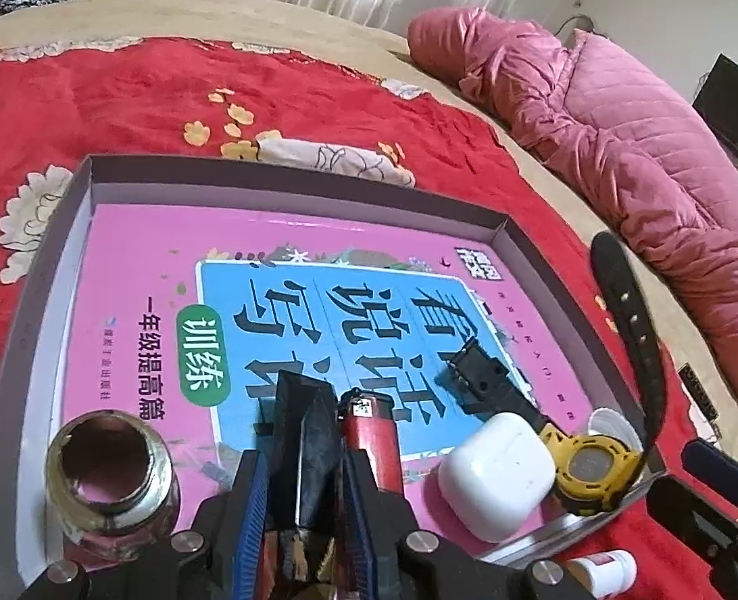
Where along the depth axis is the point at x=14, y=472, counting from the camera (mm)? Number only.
80
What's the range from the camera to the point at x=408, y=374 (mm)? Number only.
191
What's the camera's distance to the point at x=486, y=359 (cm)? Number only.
19.7
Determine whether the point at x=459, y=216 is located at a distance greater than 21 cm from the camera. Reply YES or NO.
YES
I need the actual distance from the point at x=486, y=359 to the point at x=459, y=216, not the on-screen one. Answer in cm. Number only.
14.1
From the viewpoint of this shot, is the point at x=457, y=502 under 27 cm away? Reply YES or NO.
YES
